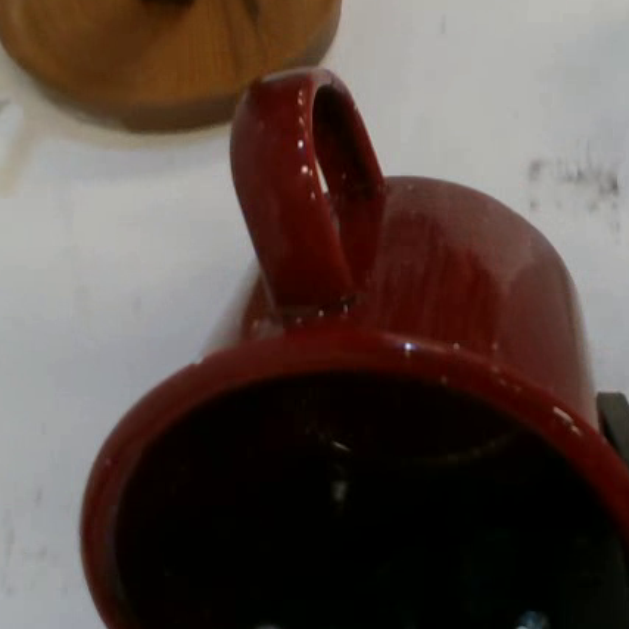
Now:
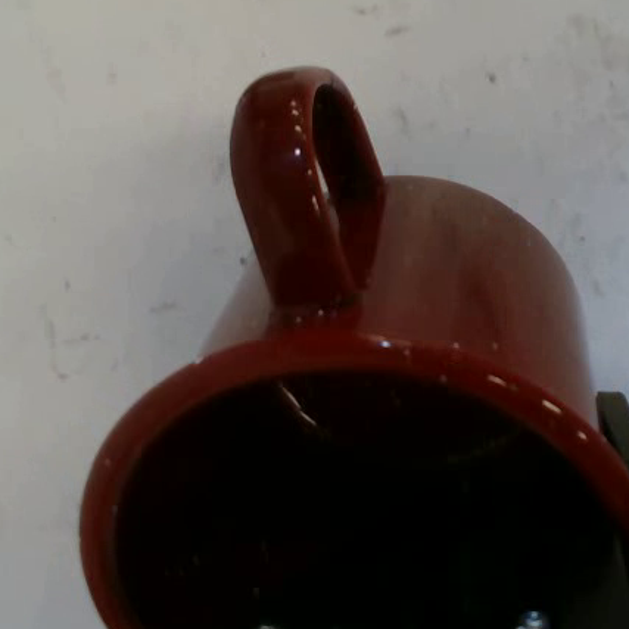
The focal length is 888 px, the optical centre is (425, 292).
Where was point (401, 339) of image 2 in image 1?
moved
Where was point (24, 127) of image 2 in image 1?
[38, 334]
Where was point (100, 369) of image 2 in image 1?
[51, 596]
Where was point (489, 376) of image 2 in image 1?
moved
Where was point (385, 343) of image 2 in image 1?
moved
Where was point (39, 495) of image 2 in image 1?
out of view
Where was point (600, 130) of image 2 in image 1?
hidden
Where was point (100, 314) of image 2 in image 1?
[65, 537]
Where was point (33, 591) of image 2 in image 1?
out of view
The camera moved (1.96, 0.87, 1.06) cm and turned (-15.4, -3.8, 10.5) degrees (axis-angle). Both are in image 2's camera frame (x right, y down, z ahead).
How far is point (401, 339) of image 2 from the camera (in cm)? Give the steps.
In image 1: it moved, so can't triangulate
Depth ~ 11.4 cm
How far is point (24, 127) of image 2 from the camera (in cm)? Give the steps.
In image 1: (38, 334)
Lens distortion: small
Corrected for the turn = (38, 334) rotated by (15.4, 3.8, -10.5) degrees = (94, 160)
Parallax in x = 94 - 24 = 70 px
Pixels from centre = 94 - 425 = -331 px
Depth = (focal length * move right - pixels from centre * move ahead) / parallax = (888 * 1.96 - (-331) * 1.06) / 70 = (1740.48 - (-350.86)) / 70 = 2091.34 / 70 = 29.9 cm
